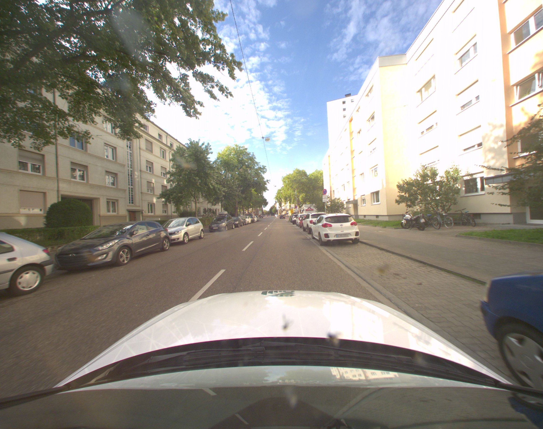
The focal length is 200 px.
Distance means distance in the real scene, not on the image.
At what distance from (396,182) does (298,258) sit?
55.7 feet

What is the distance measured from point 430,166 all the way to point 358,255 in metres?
11.8

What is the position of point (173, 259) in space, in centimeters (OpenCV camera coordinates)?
(-349, 158, 696)

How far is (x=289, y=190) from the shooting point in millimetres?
74149

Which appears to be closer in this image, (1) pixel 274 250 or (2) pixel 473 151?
(1) pixel 274 250

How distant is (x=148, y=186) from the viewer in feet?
95.8

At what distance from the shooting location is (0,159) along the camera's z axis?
1364 centimetres

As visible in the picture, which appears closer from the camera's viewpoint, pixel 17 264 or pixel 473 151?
pixel 17 264

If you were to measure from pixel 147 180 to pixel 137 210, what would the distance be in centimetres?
510

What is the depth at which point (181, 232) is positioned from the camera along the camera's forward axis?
11.4 meters

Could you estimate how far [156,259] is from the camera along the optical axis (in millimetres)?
6993

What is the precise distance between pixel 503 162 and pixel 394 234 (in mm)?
6875

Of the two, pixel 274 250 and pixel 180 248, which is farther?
pixel 180 248

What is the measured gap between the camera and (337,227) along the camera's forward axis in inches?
358

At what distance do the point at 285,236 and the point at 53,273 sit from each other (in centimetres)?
1093

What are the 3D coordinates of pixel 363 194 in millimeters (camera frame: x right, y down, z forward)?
(11151, -2389, 25635)

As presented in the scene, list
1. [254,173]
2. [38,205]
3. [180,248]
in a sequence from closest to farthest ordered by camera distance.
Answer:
[180,248]
[38,205]
[254,173]

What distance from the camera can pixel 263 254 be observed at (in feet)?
25.7

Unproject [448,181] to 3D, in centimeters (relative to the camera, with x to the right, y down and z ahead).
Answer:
(1137, -208, 1334)

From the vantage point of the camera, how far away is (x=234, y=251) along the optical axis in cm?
823

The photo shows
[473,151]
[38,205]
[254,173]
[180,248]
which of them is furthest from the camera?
[254,173]

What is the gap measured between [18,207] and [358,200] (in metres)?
32.5

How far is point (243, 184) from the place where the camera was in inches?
1856
